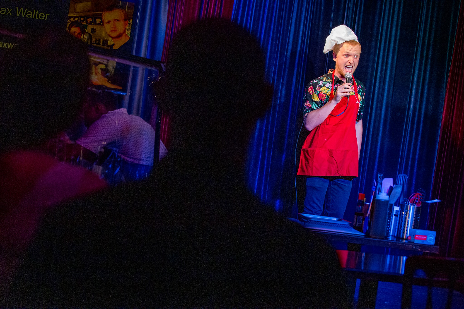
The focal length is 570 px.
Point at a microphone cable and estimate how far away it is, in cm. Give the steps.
Pixel: (295, 160)
Edges: (297, 218), (307, 112)
Apparent span = √((307 − 297)² + (218 − 112)²) = 106 px
True span ≈ 79.1 cm
Distance = focal length × true span / apparent span = 570 × 79.1 / 106 = 425.3 cm
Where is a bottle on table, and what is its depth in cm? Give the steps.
Pixel: (359, 213)
Edges: (357, 230), (362, 193)
Apparent span = √((362 − 357)² + (230 − 193)²) = 37 px
True span ≈ 18.9 cm
Distance = focal length × true span / apparent span = 570 × 18.9 / 37 = 291.2 cm
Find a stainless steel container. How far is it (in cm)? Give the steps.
Pixel: (407, 219)
Edges: (400, 237), (412, 204)
Apparent span = √((412 − 400)² + (237 − 204)²) = 35 px
True span ≈ 17.1 cm
Distance = focal length × true span / apparent span = 570 × 17.1 / 35 = 278.5 cm
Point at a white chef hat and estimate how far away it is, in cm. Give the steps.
Pixel: (339, 37)
Edges: (324, 46), (352, 30)
Apparent span = √((352 − 324)² + (46 − 30)²) = 32 px
True span ≈ 22.0 cm
Distance = focal length × true span / apparent span = 570 × 22.0 / 32 = 391.9 cm
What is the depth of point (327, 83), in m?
3.67
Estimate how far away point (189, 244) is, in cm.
152.8
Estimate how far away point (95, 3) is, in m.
3.96
